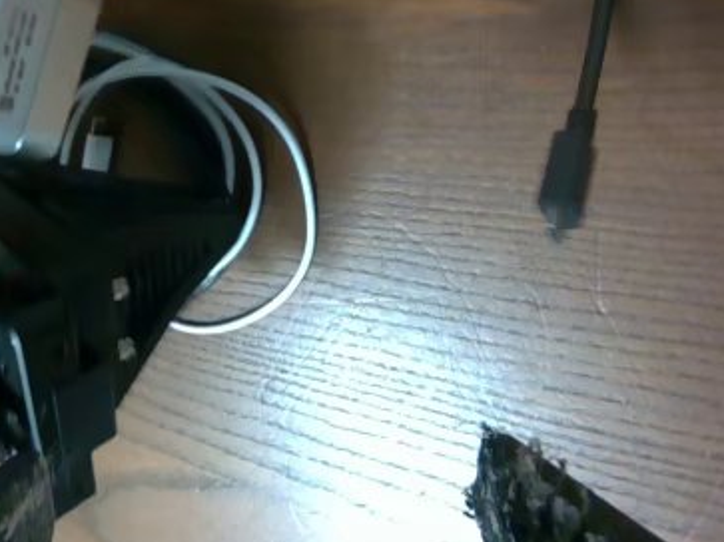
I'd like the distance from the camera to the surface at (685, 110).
The surface at (685, 110) sits 18.8 cm from the camera.
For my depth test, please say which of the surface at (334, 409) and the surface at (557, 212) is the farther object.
Between the surface at (334, 409) and the surface at (557, 212), the greater distance from the camera belongs to the surface at (334, 409).
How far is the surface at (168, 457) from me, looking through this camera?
The camera is separated from the surface at (168, 457) by 26.7 cm.
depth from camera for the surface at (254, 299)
The surface at (254, 299) has a depth from the camera of 23.7 cm.
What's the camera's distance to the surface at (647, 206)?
The camera is separated from the surface at (647, 206) by 19.5 cm.
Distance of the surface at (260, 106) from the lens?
Relative to the camera, the surface at (260, 106) sits at a depth of 21.6 cm.
